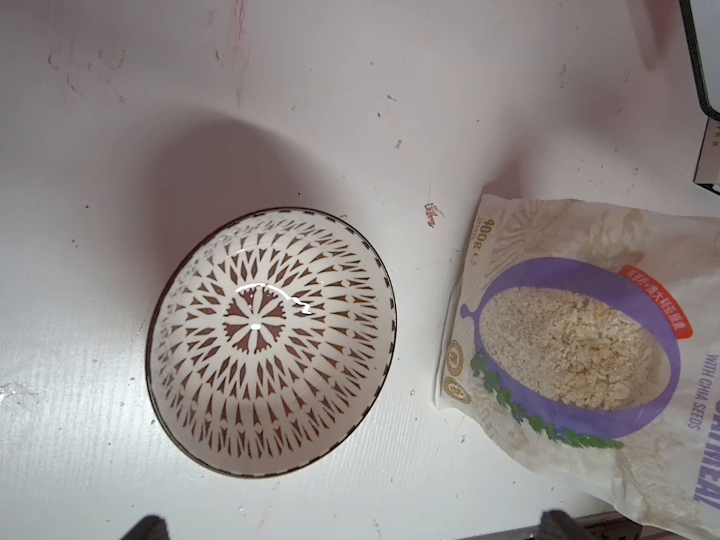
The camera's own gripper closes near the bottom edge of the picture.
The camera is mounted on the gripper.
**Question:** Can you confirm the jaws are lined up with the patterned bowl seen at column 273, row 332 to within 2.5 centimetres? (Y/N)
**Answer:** N.

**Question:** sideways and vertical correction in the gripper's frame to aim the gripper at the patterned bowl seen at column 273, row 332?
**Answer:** 4.3 centimetres left; 4.0 centimetres down.

